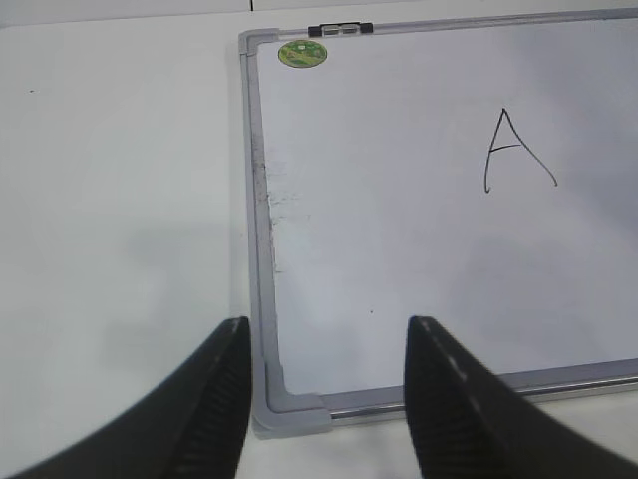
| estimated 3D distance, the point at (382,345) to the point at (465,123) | 0.25 m |
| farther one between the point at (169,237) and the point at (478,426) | the point at (169,237) |
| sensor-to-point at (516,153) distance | 0.44 m |
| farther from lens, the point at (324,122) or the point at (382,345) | the point at (324,122) |
